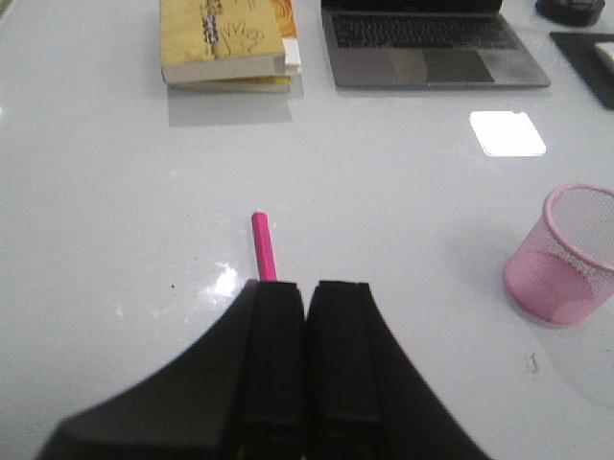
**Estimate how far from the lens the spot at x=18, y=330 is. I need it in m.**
0.382 m or so.

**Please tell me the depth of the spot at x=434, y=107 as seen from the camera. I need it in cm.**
Depth: 60.9 cm.

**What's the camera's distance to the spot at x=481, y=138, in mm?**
Maybe 576 mm.

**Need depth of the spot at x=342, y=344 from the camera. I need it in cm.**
It's about 8.9 cm away.

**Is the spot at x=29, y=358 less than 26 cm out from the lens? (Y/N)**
N

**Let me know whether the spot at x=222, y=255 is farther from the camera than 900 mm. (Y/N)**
N

